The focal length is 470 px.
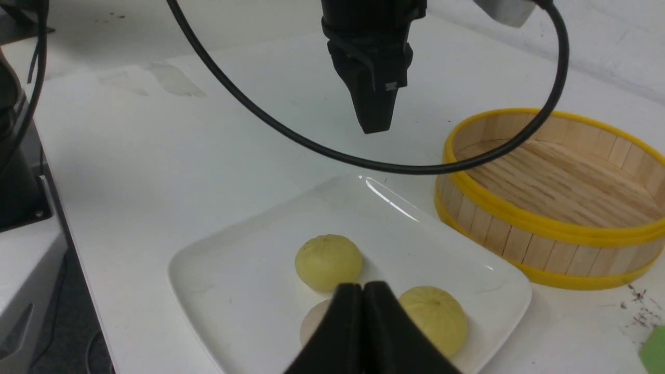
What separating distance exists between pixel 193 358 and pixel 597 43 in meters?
0.80

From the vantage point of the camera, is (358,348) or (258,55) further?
(258,55)

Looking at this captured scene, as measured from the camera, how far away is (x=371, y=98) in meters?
0.33

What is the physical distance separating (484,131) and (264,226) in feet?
0.92

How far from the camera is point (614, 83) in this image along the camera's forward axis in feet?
2.60

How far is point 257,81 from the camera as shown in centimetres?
75.5

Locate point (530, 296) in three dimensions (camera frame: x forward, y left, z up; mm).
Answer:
(371, -147, -79)

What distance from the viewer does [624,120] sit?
67.8 cm

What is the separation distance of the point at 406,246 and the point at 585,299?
0.16 metres

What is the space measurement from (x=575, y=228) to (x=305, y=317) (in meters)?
0.23

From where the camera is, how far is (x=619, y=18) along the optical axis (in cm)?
75.7

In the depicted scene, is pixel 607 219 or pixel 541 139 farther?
pixel 541 139

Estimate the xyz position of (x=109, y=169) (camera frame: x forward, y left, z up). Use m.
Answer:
(0.542, 0.266, 0.030)

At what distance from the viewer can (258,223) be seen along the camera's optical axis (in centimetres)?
46.2

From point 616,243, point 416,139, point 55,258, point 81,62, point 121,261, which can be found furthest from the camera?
point 81,62

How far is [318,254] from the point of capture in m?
0.38

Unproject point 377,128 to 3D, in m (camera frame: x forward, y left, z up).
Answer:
(0.371, -0.028, 0.053)

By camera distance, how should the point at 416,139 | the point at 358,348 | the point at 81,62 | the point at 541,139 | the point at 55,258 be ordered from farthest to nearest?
the point at 81,62 > the point at 416,139 > the point at 541,139 > the point at 55,258 > the point at 358,348

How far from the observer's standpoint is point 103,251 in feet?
1.43

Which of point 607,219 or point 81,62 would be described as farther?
point 81,62

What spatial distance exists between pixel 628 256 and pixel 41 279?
531mm

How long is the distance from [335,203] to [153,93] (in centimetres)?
38.3

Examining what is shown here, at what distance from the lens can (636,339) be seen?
0.38 metres
